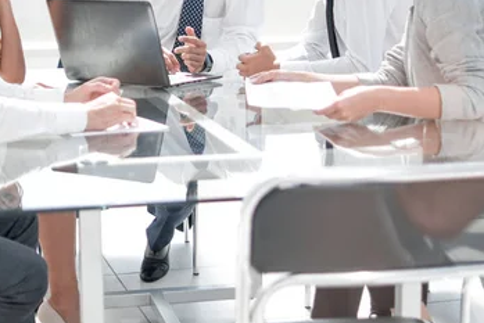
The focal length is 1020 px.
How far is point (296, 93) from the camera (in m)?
2.750
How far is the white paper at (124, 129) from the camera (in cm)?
241.6
